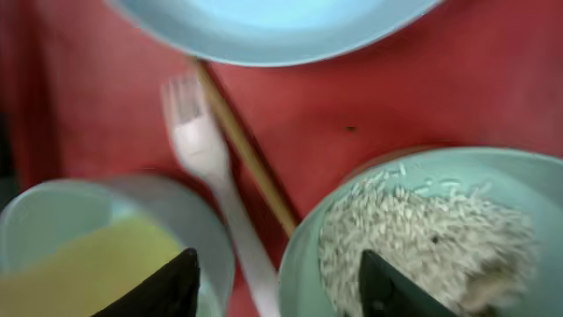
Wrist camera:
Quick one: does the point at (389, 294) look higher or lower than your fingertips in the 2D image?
lower

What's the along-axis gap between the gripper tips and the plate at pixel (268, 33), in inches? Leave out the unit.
2.5

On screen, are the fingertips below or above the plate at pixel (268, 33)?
below

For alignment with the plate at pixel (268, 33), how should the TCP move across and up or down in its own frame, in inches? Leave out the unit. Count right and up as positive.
-0.2, 2.7

